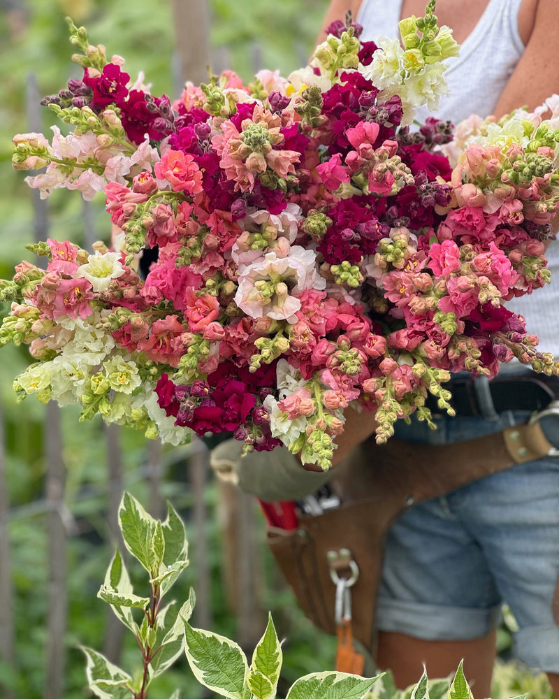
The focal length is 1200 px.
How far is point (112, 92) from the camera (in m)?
1.038
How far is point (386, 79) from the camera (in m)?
1.017
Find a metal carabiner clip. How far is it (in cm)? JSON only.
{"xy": [342, 582], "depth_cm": 134.5}
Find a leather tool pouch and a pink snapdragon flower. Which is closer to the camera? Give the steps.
Leather tool pouch: at (376, 512), depth ~ 132.9 cm
Pink snapdragon flower: at (179, 171), depth ~ 98.3 cm
Comparison: 98.3 < 132.9
Answer: pink snapdragon flower
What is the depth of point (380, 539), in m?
1.329
